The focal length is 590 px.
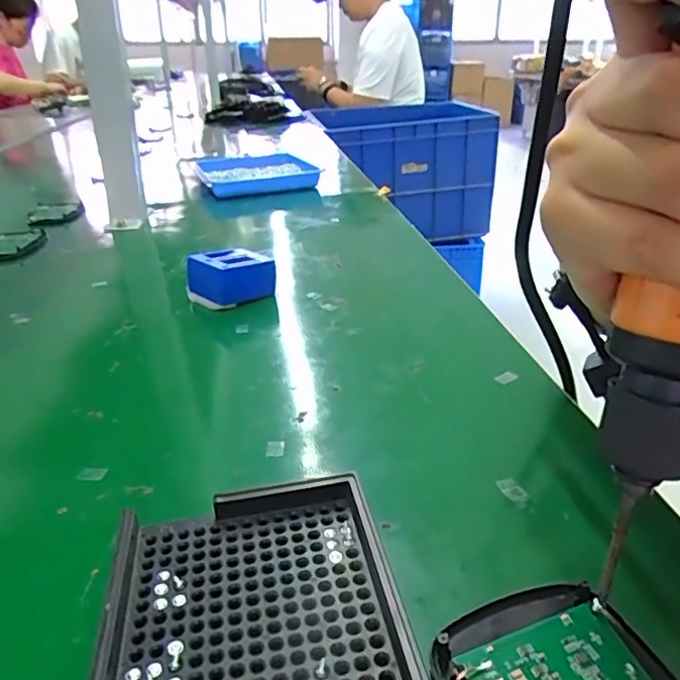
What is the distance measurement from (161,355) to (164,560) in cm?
20.1

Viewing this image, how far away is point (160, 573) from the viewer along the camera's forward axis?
0.683 ft

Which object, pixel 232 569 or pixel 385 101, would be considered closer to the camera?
pixel 232 569

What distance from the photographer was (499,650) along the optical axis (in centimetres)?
18.4

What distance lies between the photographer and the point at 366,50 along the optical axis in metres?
2.210

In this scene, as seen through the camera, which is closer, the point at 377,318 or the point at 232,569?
the point at 232,569

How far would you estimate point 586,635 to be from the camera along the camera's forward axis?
0.187 metres

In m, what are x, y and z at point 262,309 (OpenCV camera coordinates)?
(-0.062, -0.025, 0.474)

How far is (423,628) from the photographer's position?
7.81 inches

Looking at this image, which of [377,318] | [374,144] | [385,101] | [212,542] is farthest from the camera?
[385,101]

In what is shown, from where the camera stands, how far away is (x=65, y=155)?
1939 millimetres

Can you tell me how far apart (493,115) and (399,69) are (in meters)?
0.622

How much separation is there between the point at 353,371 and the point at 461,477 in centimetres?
10.9

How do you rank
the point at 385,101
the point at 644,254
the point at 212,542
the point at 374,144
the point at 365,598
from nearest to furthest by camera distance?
1. the point at 644,254
2. the point at 365,598
3. the point at 212,542
4. the point at 374,144
5. the point at 385,101

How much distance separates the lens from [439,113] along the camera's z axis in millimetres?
1809

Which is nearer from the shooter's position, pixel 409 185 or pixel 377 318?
pixel 377 318

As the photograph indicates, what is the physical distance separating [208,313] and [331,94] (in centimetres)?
207.2

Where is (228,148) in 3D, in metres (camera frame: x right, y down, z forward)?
(-0.344, -0.589, 1.831)

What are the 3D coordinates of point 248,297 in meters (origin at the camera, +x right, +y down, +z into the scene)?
(-0.071, -0.034, 0.465)

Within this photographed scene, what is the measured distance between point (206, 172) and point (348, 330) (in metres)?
0.680

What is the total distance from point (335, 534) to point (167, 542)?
62 mm

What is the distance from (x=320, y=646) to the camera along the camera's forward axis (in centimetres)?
17.8

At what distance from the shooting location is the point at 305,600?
0.636ft
